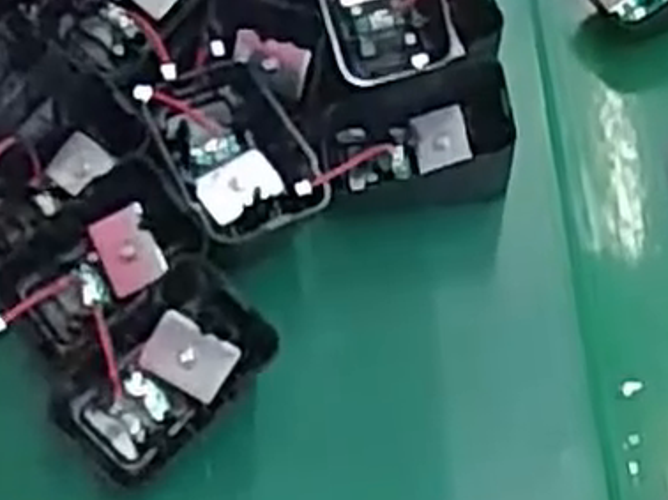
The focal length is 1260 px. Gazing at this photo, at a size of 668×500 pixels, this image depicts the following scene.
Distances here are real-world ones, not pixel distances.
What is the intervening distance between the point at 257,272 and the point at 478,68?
0.108 metres

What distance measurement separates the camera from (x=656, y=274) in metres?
0.457

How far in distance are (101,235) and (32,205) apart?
40mm

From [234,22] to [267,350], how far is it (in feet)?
0.407

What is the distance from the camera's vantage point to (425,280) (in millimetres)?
452

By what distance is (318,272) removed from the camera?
0.450 m

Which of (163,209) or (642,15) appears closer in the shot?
(163,209)

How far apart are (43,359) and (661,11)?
0.274m

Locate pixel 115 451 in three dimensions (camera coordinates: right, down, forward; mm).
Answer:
(-69, 64, 418)

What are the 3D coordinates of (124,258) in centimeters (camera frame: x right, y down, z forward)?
(-7.0, 0.3, 43.6)

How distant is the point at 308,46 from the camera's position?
453 mm

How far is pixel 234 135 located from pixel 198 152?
1.5 cm

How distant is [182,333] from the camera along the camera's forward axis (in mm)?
418

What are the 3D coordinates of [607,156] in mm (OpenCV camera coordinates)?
(106, -36, 485)

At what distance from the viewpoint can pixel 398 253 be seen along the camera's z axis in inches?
17.92

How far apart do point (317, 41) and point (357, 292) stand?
0.295 feet

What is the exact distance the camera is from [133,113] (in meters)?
0.451

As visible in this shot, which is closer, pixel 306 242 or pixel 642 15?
pixel 306 242

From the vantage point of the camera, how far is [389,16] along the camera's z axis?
0.457 meters

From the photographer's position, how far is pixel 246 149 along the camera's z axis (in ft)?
1.494
